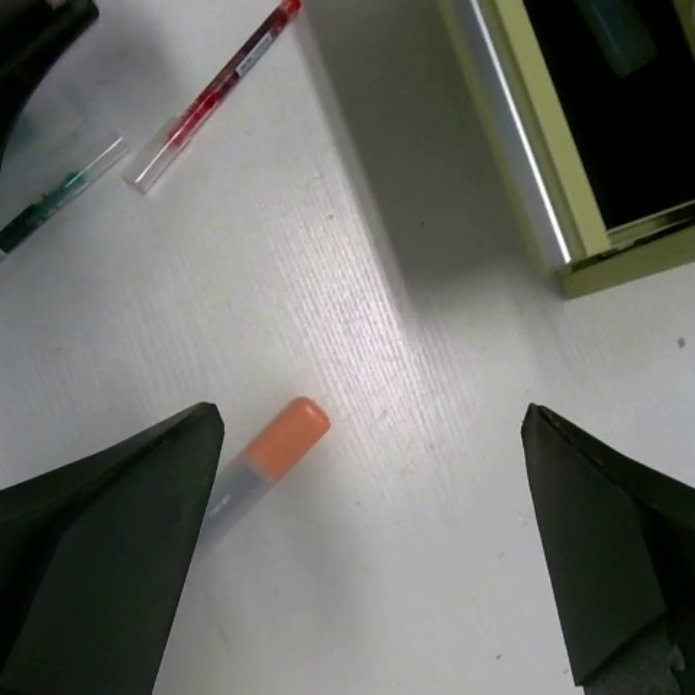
required lateral move for the red pen:
Left
required lateral move for the orange-capped white marker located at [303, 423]:
Left
jaw tips to the red pen forward along the gripper's pointing direction:
19.7 centimetres
